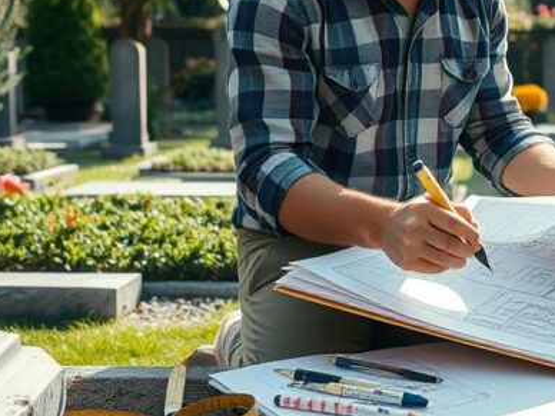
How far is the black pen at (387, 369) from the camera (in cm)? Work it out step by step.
Edges: (333, 361), (442, 380)
Actual span across the line of sight ≈ 18.8 cm
Span in pixels = √((442 - 333)² + (380 - 361)²) = 111 px
Focal length ≈ 1030 px
Distance = focal length × actual span / span in pixels = 1030 × 18.8 / 111 = 174.5 cm
